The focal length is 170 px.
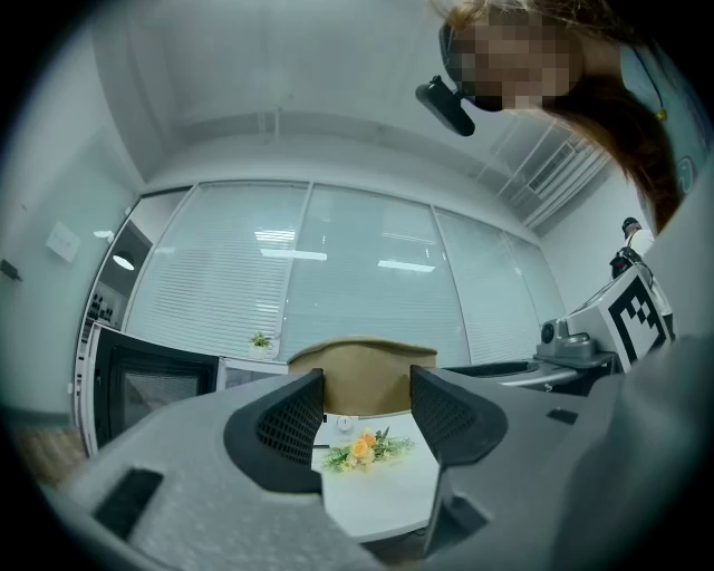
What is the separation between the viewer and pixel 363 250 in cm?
103.1

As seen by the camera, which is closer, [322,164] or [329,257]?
[329,257]

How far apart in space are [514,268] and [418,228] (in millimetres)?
1168

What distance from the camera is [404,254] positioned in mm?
1086

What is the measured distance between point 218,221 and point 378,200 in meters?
1.214

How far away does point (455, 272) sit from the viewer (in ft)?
3.683

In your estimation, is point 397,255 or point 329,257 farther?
point 397,255

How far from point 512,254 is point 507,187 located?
148.3 cm

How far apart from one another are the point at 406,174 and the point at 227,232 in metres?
1.718

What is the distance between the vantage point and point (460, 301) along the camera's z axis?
1021mm

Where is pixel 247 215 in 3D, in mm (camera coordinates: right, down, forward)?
(-787, -481, 980)

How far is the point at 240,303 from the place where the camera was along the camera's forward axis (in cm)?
74.7

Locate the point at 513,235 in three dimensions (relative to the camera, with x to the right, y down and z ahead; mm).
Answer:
(1926, -632, 1660)

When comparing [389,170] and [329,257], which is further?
[389,170]

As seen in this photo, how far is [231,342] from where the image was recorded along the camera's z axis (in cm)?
66.1

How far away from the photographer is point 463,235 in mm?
1344

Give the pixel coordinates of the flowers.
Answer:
(363,449)

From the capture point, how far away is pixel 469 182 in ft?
6.379
